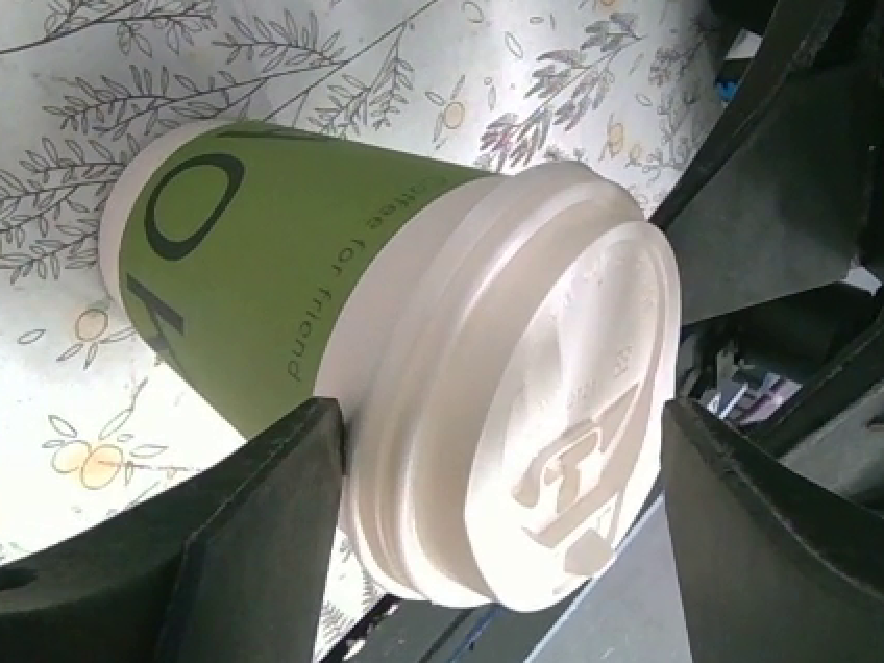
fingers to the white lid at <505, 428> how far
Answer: ~0.4 cm.
